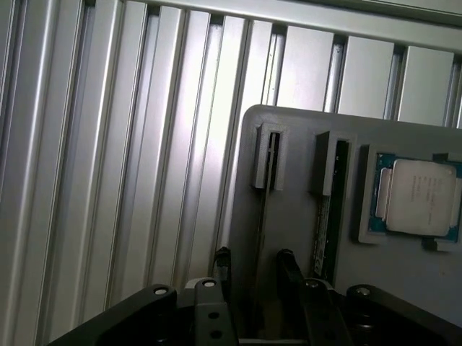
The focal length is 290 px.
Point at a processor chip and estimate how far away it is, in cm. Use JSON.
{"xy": [422, 185], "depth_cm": 16.1}
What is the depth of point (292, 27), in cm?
17.8
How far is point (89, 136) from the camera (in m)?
0.175
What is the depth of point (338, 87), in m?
0.180
